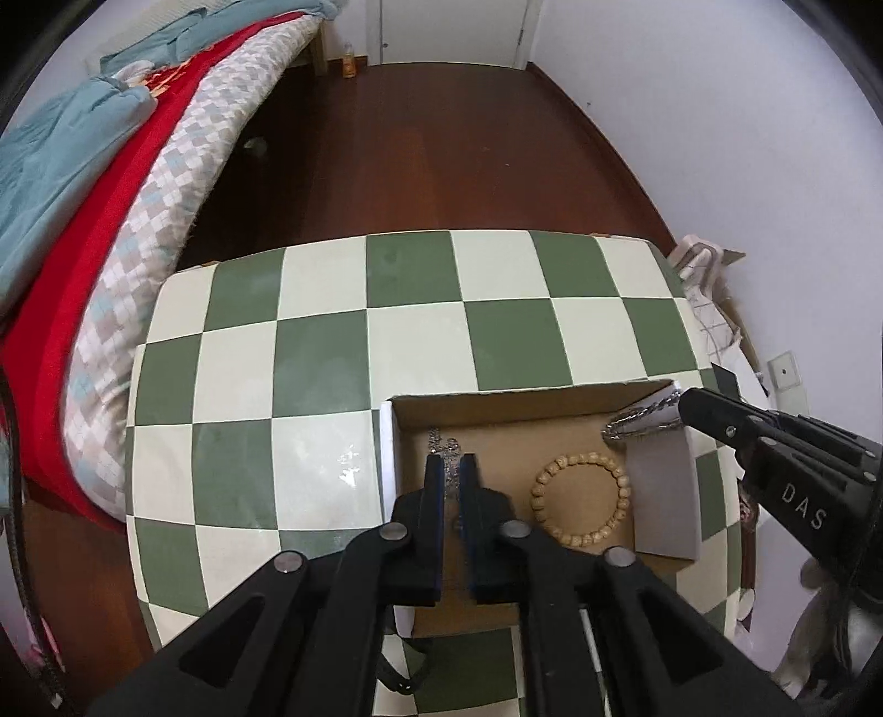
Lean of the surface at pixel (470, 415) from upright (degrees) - 4 deg
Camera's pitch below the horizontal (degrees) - 68 deg
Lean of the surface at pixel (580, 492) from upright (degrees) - 89 deg
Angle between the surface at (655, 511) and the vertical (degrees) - 0 deg
